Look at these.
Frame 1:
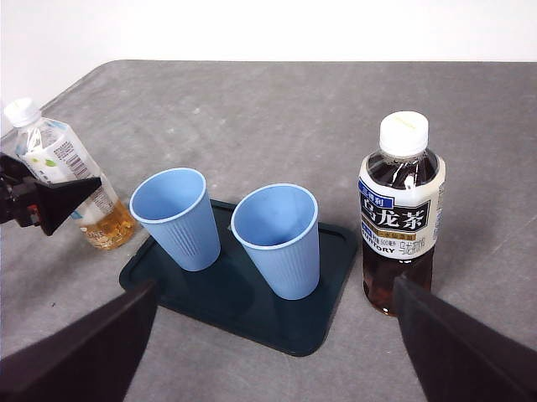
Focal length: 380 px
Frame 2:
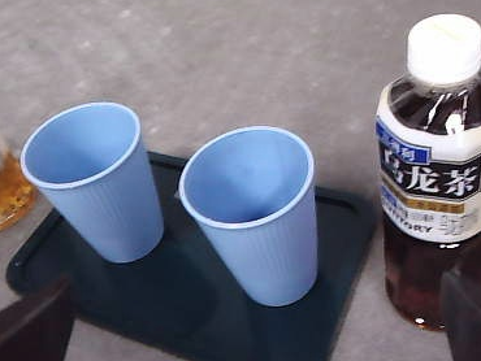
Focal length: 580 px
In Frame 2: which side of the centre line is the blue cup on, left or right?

left

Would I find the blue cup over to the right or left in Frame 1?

left

